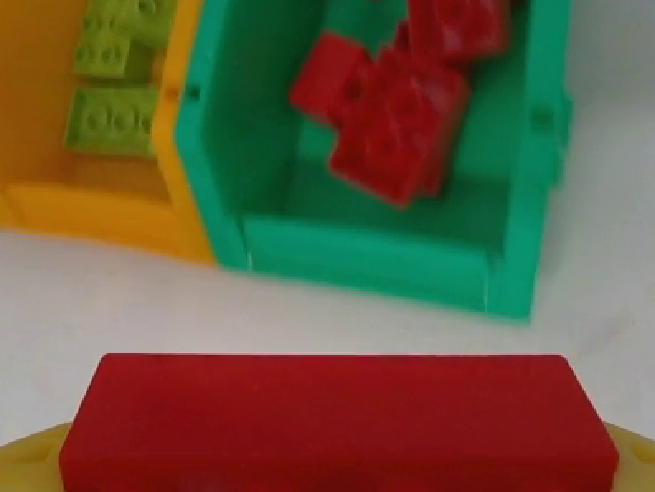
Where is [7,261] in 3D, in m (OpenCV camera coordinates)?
(-0.169, 0.008, 0.341)

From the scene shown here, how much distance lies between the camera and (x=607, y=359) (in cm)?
23.4

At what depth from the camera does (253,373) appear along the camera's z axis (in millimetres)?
85

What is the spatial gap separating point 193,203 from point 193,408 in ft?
0.546

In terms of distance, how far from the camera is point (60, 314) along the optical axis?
32.4cm

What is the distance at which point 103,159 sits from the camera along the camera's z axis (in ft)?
1.060

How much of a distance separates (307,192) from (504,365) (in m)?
0.201

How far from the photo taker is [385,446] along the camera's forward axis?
0.074 m

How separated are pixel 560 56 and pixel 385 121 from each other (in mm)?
67

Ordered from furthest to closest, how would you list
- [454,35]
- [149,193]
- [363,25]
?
[149,193] > [363,25] > [454,35]

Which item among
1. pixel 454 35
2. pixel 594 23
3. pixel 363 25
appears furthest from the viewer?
pixel 363 25

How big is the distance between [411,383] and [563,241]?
0.180 metres

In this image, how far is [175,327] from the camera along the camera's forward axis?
299 mm

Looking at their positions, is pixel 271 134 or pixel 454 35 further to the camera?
pixel 271 134

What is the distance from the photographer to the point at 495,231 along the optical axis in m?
0.250

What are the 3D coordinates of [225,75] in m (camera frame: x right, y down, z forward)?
(-0.035, -0.059, 0.223)

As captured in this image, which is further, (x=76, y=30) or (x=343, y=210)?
(x=76, y=30)

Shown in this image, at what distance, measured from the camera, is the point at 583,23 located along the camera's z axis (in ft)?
0.830

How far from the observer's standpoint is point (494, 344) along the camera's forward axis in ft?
0.815

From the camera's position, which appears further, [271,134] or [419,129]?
[271,134]

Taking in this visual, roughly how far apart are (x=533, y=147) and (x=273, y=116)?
0.384 feet

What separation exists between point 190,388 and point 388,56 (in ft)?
0.557

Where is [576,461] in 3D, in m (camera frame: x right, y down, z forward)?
(0.028, 0.024, 0.073)
